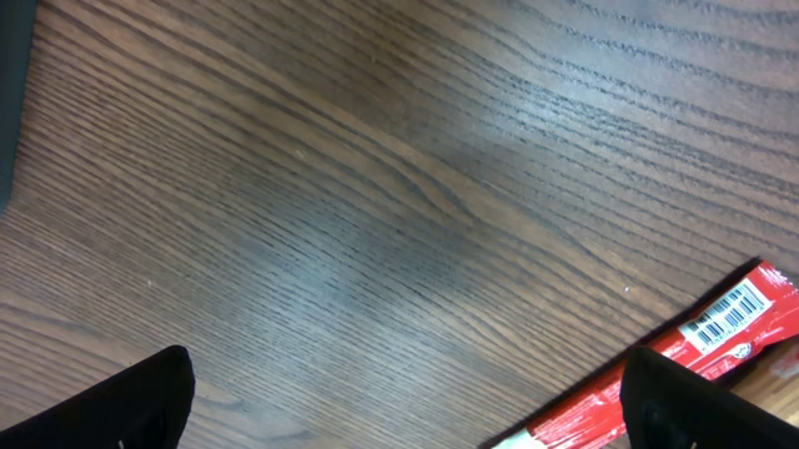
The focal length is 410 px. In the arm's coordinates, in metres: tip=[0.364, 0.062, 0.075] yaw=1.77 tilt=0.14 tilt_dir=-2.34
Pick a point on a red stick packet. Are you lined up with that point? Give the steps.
Red stick packet: at (747, 319)
Spot straight below the gripper: (414, 240)
Error right in the picture ≈ 0.139 m
Error up in the picture ≈ -0.028 m
Picture right, in the arm's axes = (cos(yaw), sin(yaw)) = (cos(1.77), sin(1.77)) = (-0.198, 0.980)
Picture up, in the arm's axes = (-sin(yaw), cos(yaw)) = (-0.980, -0.198)
Move = error right · picture right + error up · picture up = 0.139 · (-0.198, 0.980) + (-0.028) · (-0.980, -0.198) = (0.000, 0.142) m
Target = tip + move = (0.364, 0.062) + (0.000, 0.142) = (0.364, 0.204) m
Length of the move = √(0.000² + 0.142²) = 0.142 m
Lined up (within 0.02 m)? 0.142 ≥ 0.02, so no
